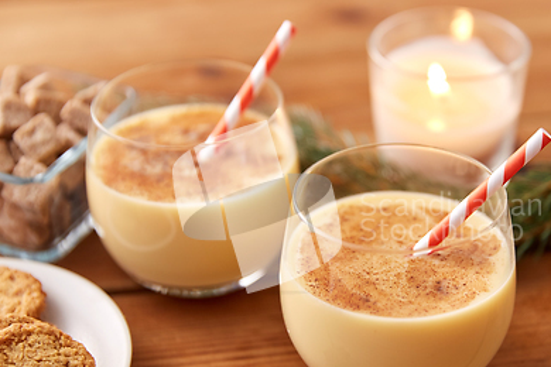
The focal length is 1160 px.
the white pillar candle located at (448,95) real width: 2.8 inches.
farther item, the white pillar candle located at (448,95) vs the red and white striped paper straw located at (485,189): The white pillar candle.
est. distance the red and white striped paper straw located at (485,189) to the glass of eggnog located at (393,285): 2.0 inches.
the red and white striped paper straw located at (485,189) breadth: 0.2 inches.
